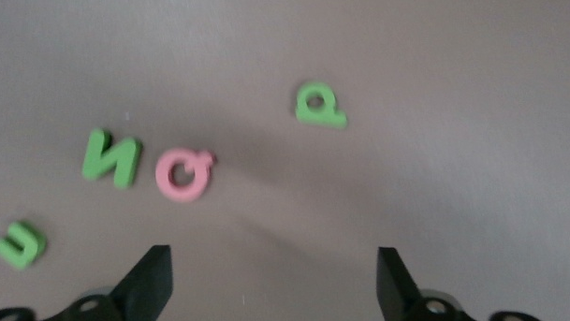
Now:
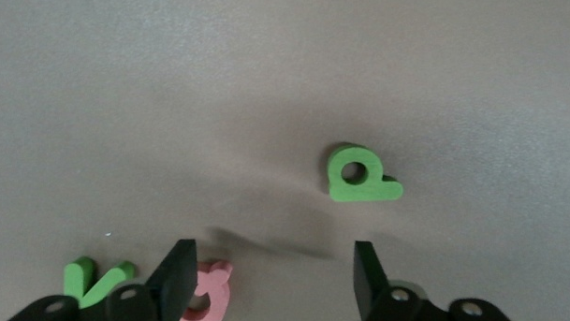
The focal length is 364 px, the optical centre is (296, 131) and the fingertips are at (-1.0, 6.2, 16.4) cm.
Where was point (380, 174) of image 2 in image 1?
[333, 106]
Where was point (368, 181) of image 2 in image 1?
[324, 111]
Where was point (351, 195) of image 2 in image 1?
[311, 119]
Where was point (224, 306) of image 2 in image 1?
[204, 184]
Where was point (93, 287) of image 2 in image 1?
[110, 152]
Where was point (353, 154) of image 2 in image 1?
[317, 87]
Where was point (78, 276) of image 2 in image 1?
[100, 139]
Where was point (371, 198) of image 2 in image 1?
[325, 125]
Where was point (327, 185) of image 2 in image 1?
[295, 108]
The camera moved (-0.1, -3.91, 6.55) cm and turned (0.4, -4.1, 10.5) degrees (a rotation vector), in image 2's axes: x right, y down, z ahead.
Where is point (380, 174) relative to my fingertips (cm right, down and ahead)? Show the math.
In image 1: (333, 106)
Lens distortion: small
Corrected for the turn = (333, 106) rotated by (-0.4, 4.1, -10.5) degrees = (354, 100)
Parallax in y = 100 - 174 = -74 px
Pixels from centre = 100 - 131 = -31 px
Depth = (focal length · move down - pixels from centre · move ahead) / parallax = (364 · (-3.91) - (-31) · 6.55) / (-74) = (-1423.24 - (-203.05)) / (-74) = -1220.19 / (-74) = 16.5 cm
Right of the camera = (x - centre x) · depth / focal length = (380 - 296) · 16.5 / 364 = 3.8 cm
Down from the camera = (y - centre y) · depth / focal length = (174 - 131) · 16.5 / 364 = 1.9 cm
From the fingertips = (right, down, depth) - fingertips = (3.8, 1.9, 16.5) - (-1.0, 6.2, 16.4) = (4.8, -4.3, 0.1) cm
Between the fingers? no
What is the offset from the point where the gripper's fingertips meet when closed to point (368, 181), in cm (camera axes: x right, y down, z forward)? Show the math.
In image 1: (324, 111)
Lens distortion: small
Corrected for the turn = (324, 111) rotated by (-0.4, 4.1, -10.5) degrees = (346, 106)
Parallax in y = 106 - 181 = -75 px
Pixels from centre = 106 - 131 = -25 px
Depth = (focal length · move down - pixels from centre · move ahead) / parallax = (364 · (-3.91) - (-25) · 6.55) / (-75) = (-1423.24 - (-163.75)) / (-75) = -1259.49 / (-75) = 16.8 cm
Right of the camera = (x - centre x) · depth / focal length = (368 - 296) · 16.8 / 364 = 3.3 cm
Down from the camera = (y - centre y) · depth / focal length = (181 - 131) · 16.8 / 364 = 2.3 cm
From the fingertips = (right, down, depth) - fingertips = (3.3, 2.3, 16.8) - (-1.0, 6.2, 16.4) = (4.3, -3.9, 0.4) cm
Between the fingers? no
